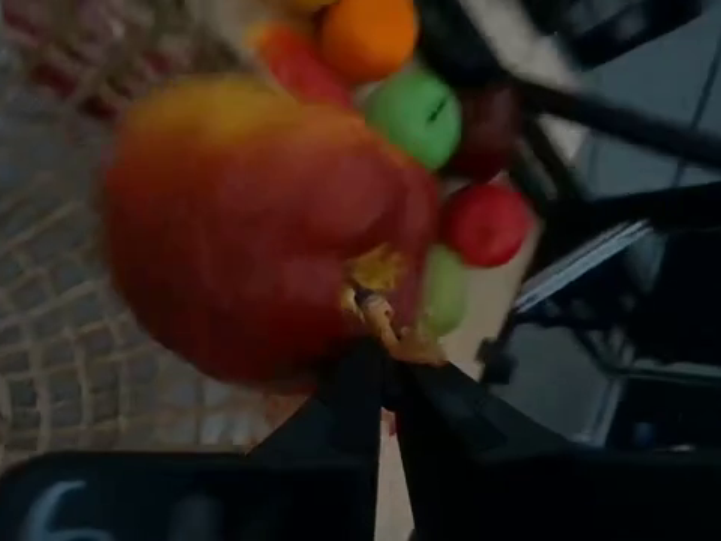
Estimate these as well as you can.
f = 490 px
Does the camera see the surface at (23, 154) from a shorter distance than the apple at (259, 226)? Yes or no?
no
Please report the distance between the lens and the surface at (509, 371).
53.9 cm or so.
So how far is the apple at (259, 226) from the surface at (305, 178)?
Around 1.5 cm.
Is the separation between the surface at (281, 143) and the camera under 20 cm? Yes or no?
yes
